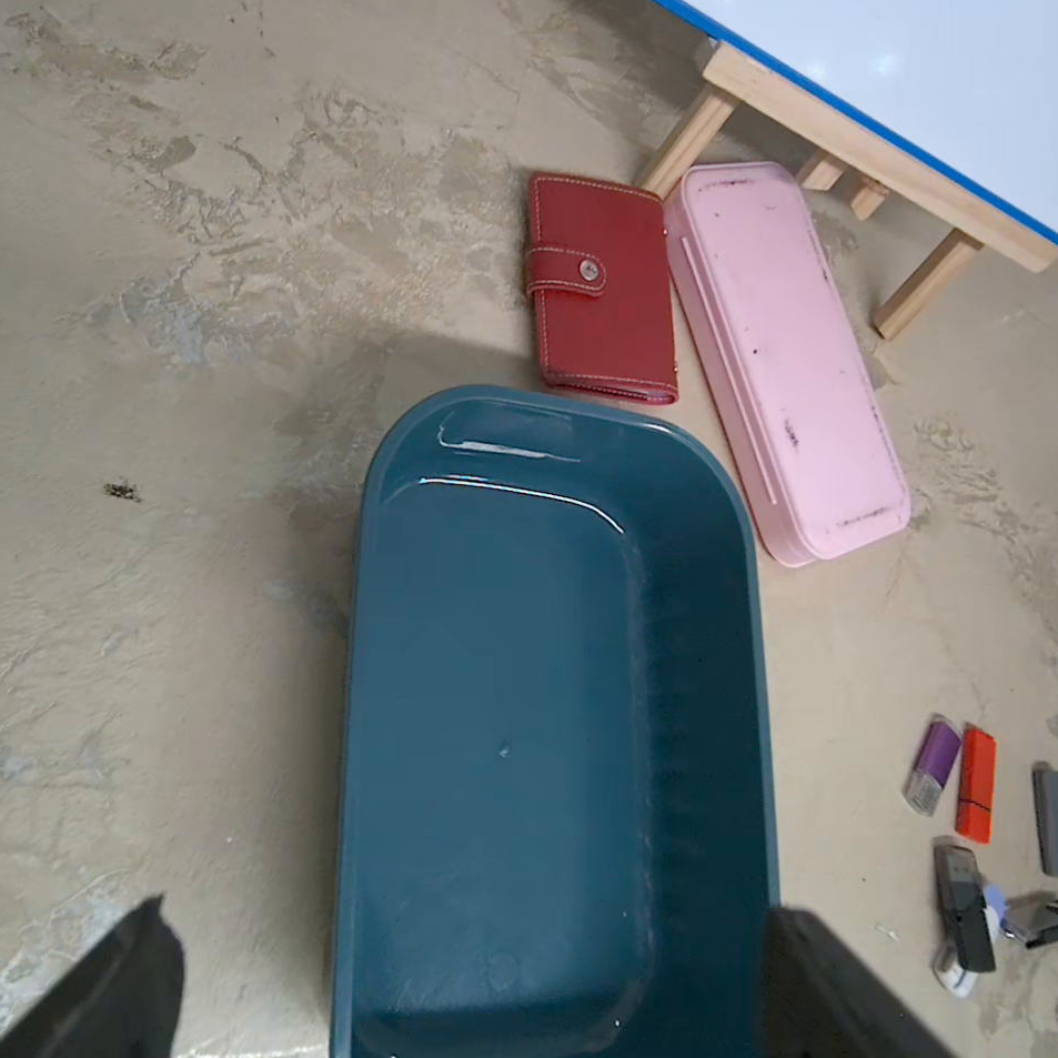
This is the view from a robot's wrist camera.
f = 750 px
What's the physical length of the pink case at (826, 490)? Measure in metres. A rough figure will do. Approximately 0.20 metres
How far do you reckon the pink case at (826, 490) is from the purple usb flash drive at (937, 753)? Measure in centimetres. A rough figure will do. Approximately 16 centimetres
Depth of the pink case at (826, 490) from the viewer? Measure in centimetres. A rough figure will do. Approximately 37 centimetres
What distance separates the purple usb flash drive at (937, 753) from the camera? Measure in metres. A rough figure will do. Approximately 0.41 metres
